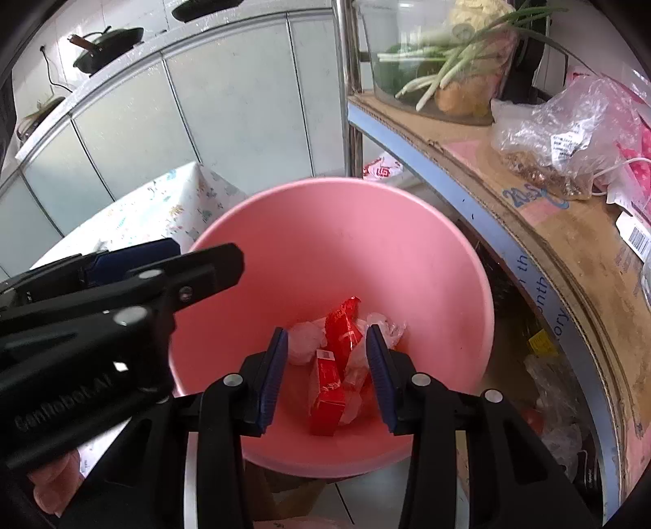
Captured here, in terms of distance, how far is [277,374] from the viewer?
0.295 ft

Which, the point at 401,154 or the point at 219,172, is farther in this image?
the point at 219,172

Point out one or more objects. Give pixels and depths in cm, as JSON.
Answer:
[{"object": "cardboard-lined metal shelf", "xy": [529, 212], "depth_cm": 13.9}]

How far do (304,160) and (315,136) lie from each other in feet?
0.34

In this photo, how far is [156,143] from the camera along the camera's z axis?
630 mm

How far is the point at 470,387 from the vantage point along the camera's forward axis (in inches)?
4.15

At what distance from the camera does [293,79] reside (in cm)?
64.4

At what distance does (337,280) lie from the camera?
30.3 cm

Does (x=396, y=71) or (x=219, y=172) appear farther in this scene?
(x=219, y=172)

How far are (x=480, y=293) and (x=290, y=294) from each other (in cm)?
20.8

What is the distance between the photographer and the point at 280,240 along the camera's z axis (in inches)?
9.60

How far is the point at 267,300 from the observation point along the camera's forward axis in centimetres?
27.0

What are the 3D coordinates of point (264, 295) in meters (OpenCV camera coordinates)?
(-0.067, 0.028, 0.261)

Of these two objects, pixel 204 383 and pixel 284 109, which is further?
pixel 284 109

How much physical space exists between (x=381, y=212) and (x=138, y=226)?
0.28 metres

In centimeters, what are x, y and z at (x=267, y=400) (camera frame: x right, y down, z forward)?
(-2.0, 4.4, 7.3)

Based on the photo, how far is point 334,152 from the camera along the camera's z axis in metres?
0.92

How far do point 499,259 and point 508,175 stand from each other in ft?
0.25
